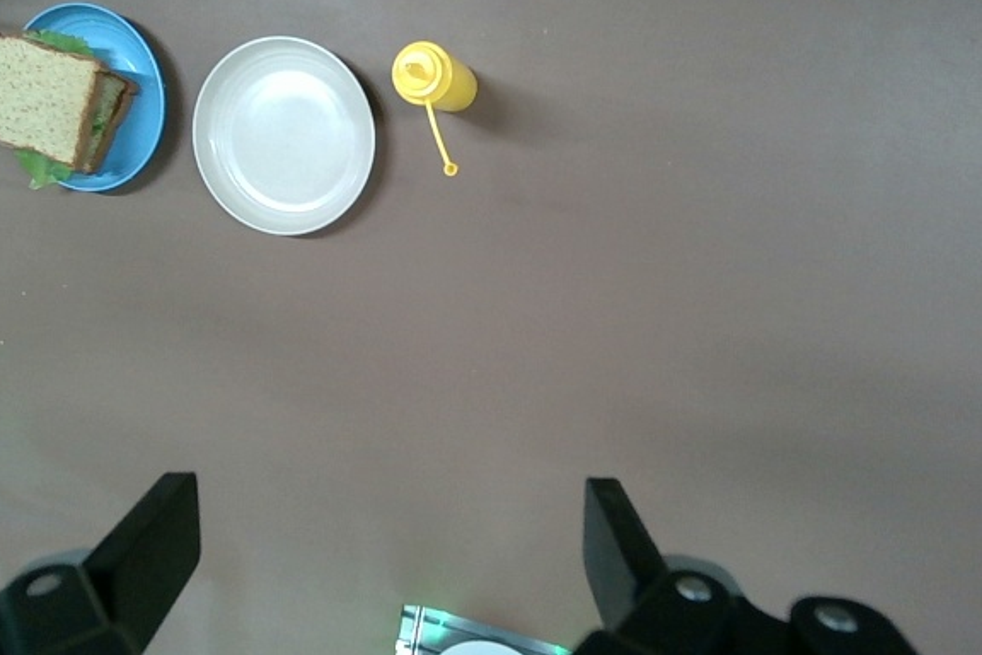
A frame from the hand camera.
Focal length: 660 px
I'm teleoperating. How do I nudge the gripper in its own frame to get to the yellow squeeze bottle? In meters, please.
Right 0.007m; up 0.152m; forward 0.355m

